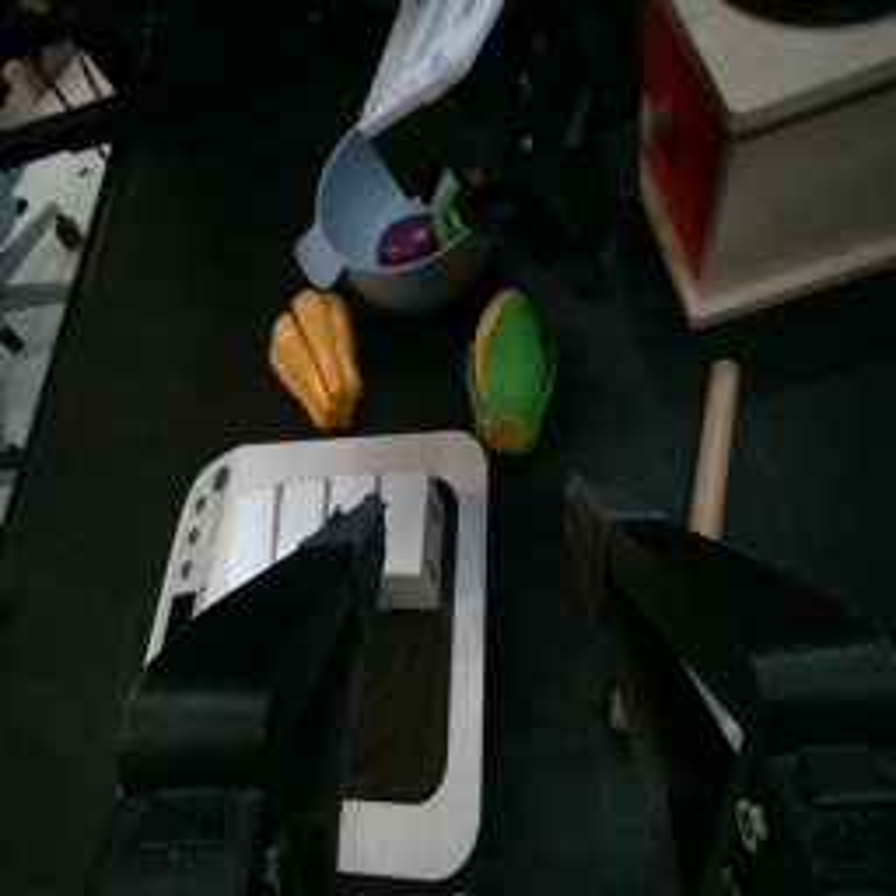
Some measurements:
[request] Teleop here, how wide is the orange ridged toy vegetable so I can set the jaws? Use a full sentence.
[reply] To grasp the orange ridged toy vegetable, the gripper must open about 4.5 cm.
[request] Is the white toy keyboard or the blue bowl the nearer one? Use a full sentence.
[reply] In the comparison between the white toy keyboard and the blue bowl, the closer to the camera is the white toy keyboard.
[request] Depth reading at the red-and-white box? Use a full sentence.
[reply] The distance between the lens and the red-and-white box is 20.3 cm.
